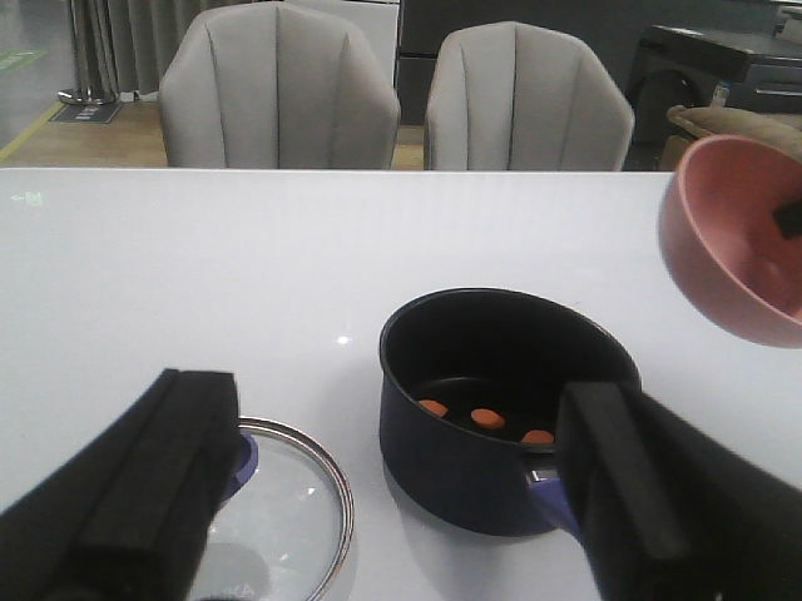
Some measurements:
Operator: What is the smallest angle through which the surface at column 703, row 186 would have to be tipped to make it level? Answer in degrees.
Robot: 85
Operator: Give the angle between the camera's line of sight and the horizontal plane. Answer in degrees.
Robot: 32
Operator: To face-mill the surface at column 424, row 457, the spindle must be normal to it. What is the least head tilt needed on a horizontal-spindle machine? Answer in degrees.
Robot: 6
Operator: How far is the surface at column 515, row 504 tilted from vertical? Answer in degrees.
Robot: 8
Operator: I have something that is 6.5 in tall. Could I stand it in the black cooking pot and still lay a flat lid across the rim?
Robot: nope
